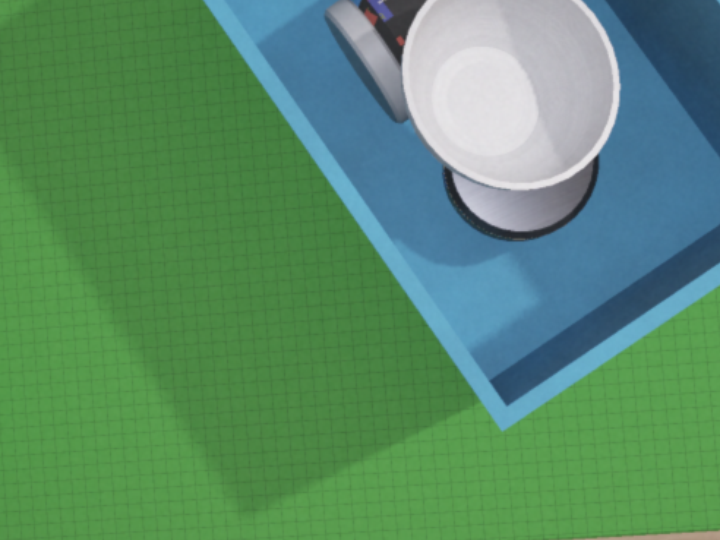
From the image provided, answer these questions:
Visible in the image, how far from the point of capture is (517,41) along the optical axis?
0.479m

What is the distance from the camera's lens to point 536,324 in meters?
0.542

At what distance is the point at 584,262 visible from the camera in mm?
542

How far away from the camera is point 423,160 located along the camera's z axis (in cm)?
54.9

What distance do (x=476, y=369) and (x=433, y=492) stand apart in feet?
0.480

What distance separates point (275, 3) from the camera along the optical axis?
556 mm

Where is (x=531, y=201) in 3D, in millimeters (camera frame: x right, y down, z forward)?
(94, -38, 510)

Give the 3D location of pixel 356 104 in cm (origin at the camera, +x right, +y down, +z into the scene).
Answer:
(-0.2, -9.9, 55.2)

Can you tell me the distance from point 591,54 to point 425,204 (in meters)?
0.133

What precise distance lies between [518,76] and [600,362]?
156mm

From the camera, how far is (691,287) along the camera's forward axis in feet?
1.388

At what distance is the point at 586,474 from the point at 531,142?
0.200 meters

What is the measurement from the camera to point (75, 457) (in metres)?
0.559

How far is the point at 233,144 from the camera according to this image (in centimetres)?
55.8

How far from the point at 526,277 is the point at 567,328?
3.8cm

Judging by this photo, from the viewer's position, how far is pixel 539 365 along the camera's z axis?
1.572 feet

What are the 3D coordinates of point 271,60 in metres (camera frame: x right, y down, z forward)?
(-0.053, -0.126, 0.555)
